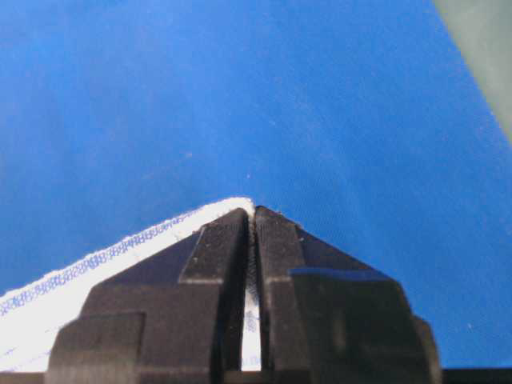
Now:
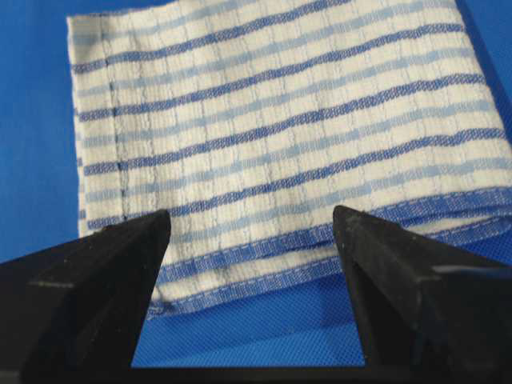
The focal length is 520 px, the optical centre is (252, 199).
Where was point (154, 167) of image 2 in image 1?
out of view
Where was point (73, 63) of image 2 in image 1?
out of view
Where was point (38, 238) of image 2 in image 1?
out of view
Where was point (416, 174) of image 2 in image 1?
out of view
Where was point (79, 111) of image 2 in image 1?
out of view
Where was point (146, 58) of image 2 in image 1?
out of view
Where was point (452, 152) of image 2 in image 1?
out of view
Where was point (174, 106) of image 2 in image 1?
out of view
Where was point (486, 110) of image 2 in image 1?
out of view
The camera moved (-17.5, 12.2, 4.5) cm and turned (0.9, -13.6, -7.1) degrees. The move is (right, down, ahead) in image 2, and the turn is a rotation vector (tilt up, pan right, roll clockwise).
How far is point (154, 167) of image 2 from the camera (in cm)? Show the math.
In image 1: out of view, so can't triangulate
Depth ≈ 23.2 cm
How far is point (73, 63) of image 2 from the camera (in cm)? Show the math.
In image 1: out of view, so can't triangulate
Depth ≈ 24.7 cm
